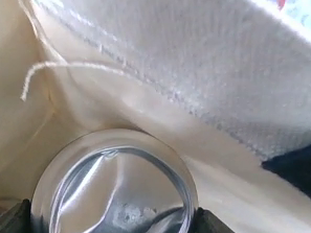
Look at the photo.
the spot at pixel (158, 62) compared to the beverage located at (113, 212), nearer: The spot at pixel (158, 62).
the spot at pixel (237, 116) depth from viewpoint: 64 mm.
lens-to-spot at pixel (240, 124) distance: 65 mm.
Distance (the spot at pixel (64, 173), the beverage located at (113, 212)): 20 mm.
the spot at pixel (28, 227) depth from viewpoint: 126 mm.
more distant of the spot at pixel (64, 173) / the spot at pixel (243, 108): The spot at pixel (64, 173).
